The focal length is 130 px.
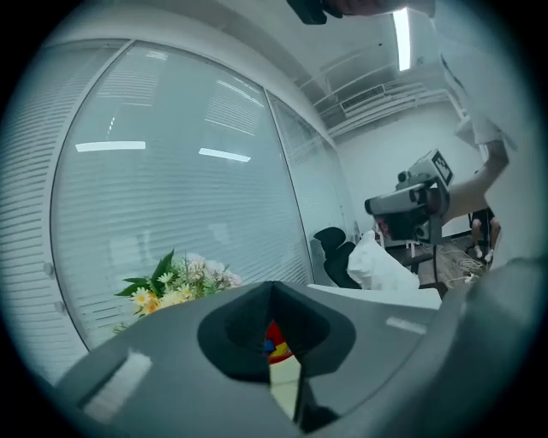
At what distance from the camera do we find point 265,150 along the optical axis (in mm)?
685

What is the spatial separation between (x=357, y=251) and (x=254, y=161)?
0.784 m

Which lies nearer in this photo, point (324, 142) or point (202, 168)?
point (202, 168)

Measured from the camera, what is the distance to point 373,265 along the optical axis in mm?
620

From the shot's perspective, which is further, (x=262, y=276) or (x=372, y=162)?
(x=372, y=162)

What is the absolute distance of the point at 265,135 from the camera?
2.328 feet

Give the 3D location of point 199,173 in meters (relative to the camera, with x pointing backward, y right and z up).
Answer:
(-0.417, -0.262, 0.167)

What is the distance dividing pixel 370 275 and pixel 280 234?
1.885ft

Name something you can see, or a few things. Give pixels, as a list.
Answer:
- red bowl [275,335]

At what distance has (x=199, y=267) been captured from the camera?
22.7 cm

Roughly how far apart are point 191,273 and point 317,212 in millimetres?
933

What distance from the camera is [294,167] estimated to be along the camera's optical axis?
2.850 feet

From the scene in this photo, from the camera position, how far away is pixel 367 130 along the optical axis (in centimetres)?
184.1

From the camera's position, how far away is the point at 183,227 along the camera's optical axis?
1.171 ft

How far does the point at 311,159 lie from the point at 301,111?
79.1 centimetres

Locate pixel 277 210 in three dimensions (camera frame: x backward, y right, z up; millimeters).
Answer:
(-668, 27, 44)

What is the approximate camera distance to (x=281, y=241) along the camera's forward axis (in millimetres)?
646

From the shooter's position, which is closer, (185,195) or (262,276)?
(185,195)
